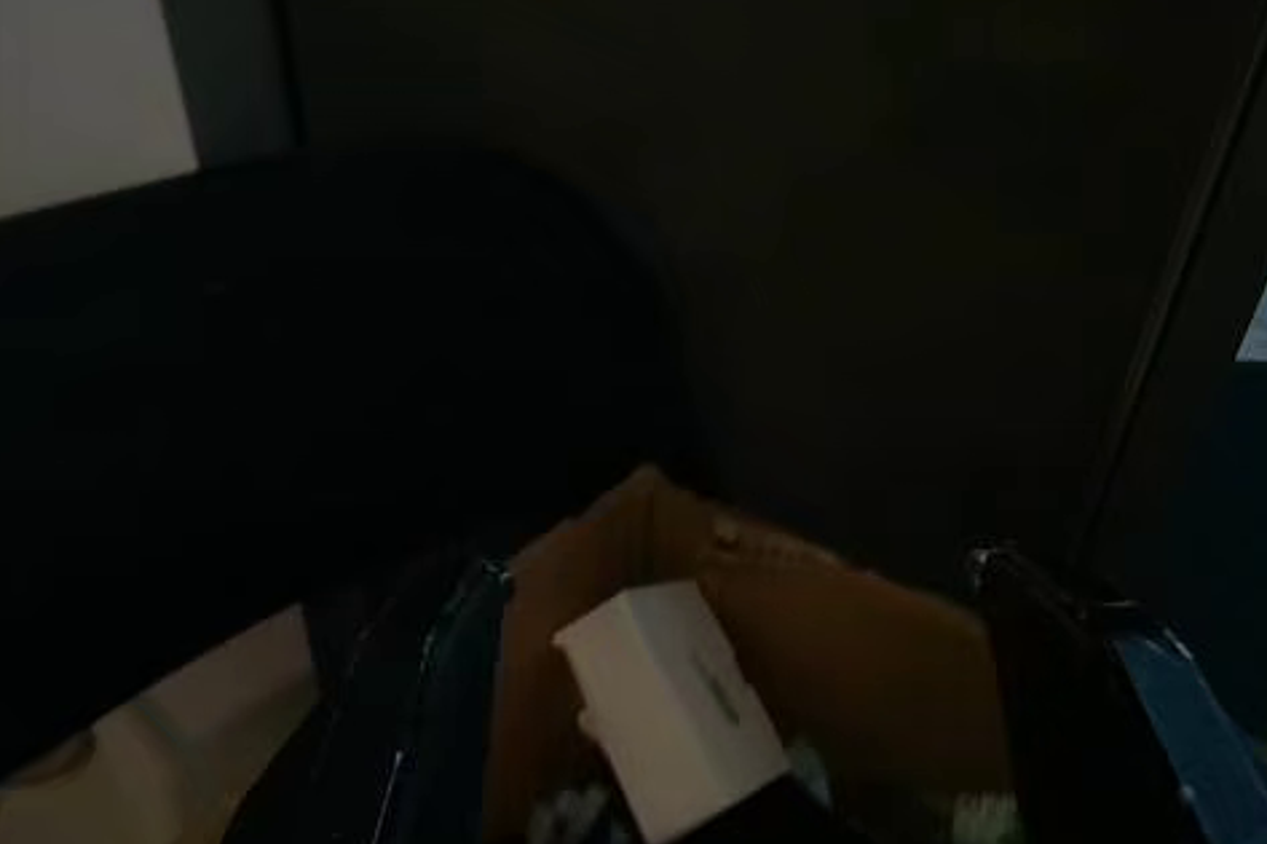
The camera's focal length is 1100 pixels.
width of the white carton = 3 in
